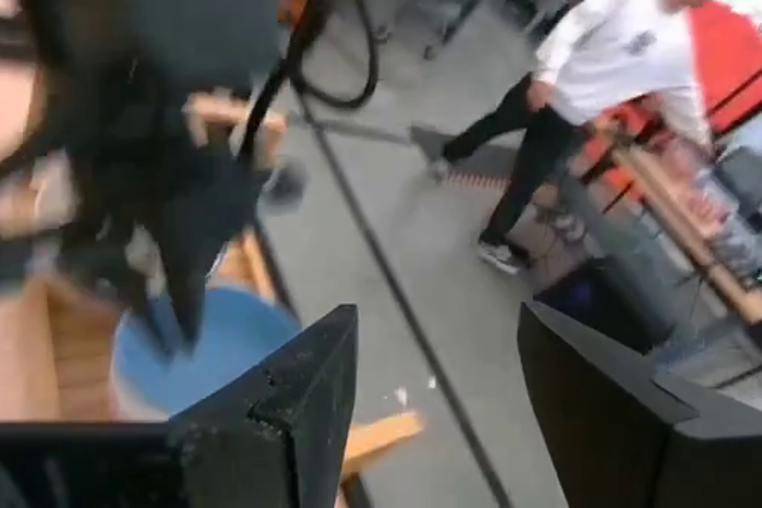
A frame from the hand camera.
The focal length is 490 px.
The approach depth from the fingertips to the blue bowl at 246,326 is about 0.304 m.
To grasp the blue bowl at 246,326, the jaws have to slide left.
